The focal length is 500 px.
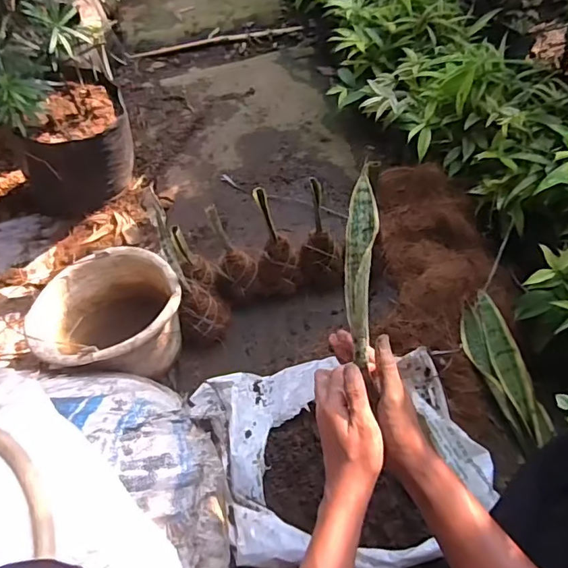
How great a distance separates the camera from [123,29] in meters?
1.602

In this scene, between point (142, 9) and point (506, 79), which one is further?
point (142, 9)

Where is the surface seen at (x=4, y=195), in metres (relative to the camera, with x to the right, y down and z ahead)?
(-0.686, -0.219, 1.231)

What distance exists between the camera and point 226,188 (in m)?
1.158

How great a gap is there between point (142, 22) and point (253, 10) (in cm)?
37.8

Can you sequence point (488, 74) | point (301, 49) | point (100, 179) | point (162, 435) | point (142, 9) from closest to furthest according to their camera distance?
point (162, 435)
point (488, 74)
point (100, 179)
point (301, 49)
point (142, 9)

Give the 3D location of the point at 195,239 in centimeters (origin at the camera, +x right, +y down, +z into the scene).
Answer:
(-18.7, -9.6, 105.8)

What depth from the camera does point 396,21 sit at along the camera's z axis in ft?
3.639

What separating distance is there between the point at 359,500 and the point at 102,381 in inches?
17.34

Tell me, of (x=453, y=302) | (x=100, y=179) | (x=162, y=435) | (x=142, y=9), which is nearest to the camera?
(x=162, y=435)

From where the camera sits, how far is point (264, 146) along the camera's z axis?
123.7 cm

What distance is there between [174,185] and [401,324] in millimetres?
648

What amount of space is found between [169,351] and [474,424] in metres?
0.513

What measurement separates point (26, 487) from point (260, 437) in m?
0.333

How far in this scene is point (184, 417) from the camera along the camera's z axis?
72.4 cm

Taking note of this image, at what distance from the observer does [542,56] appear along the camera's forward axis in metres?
1.361

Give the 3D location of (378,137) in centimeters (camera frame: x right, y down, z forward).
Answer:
(22.8, -35.1, 117.4)

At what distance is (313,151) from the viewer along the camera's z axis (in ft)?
3.954

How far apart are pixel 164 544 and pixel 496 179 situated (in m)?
0.762

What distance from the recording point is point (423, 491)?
478 millimetres

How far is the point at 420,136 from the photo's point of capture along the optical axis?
94.4cm

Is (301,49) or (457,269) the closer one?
(457,269)

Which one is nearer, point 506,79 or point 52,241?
point 506,79
